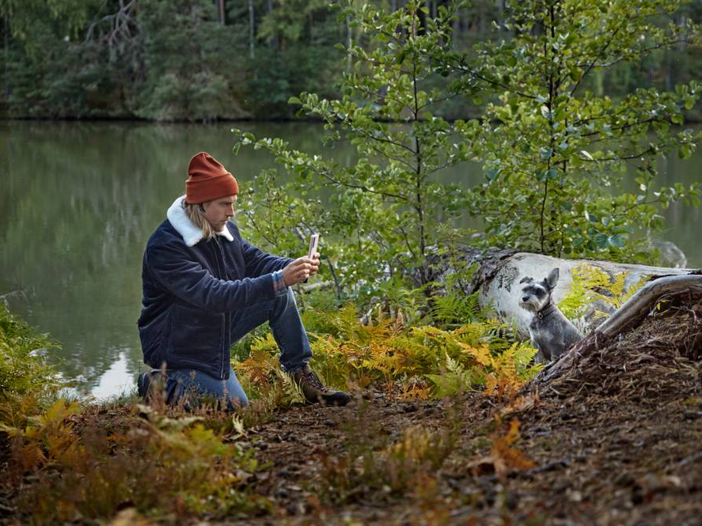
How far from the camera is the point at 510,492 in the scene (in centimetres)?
270

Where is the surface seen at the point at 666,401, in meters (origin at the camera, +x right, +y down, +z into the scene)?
(1.31, 0.57, 3.48)

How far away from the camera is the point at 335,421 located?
14.2 ft

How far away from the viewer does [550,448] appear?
3156mm

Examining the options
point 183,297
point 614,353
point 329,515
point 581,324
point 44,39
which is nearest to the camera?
point 329,515

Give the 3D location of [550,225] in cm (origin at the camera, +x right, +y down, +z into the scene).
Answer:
(168, -31, 711)

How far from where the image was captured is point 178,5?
44.4 metres

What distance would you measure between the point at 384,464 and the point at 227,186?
2.28 meters

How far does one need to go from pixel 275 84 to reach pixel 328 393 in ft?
131

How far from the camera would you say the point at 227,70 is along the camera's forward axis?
143 ft

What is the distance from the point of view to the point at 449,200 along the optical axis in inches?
280

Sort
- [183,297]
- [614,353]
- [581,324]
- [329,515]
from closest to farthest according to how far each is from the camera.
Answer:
[329,515]
[614,353]
[183,297]
[581,324]

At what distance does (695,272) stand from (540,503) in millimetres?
2311

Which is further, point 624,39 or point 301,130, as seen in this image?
point 301,130

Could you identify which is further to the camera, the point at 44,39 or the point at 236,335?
the point at 44,39

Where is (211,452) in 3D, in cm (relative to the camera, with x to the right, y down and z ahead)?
(-52, 71, 318)

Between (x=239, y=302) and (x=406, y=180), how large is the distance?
118 inches

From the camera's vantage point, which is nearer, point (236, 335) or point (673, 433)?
point (673, 433)

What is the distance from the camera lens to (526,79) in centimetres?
743

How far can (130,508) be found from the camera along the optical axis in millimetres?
2810

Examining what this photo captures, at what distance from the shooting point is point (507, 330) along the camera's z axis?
642 cm

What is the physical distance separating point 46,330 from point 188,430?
6110mm

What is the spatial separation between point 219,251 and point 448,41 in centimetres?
314
